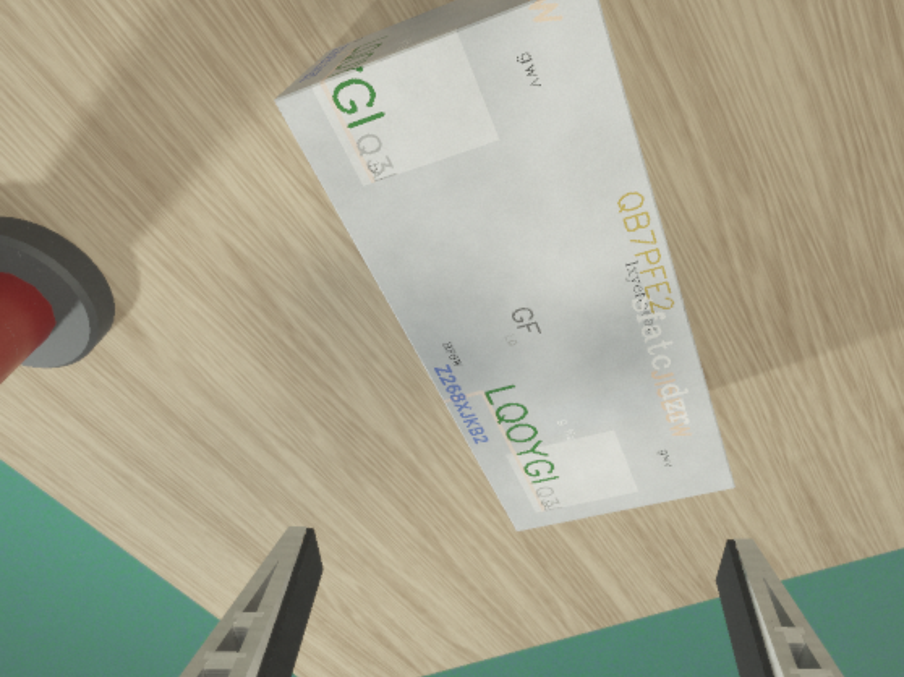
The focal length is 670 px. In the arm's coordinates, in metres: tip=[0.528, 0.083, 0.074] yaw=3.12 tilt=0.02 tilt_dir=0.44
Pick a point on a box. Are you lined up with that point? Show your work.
Box: pixel (520, 242)
Spot straight below the gripper: (533, 229)
Error right in the image ≈ -0.005 m
Error up in the image ≈ -0.006 m
Image right, in the arm's axes = (cos(yaw), sin(yaw)) = (cos(3.12), sin(3.12)) = (-1.000, 0.022)
Image up, in the arm's axes = (-sin(yaw), cos(yaw)) = (-0.022, -1.000)
Move = error right × image right + error up × image up = -0.005 × (-1.000, 0.022) + (-0.006) × (-0.022, -1.000) = (0.005, 0.006) m
New position = tip + move = (0.528, 0.083) + (0.005, 0.006) = (0.533, 0.089) m
Length of the move = √(0.005² + 0.006²) = 0.008 m
Lined up (within 0.02 m)? 0.008 < 0.02, so yes
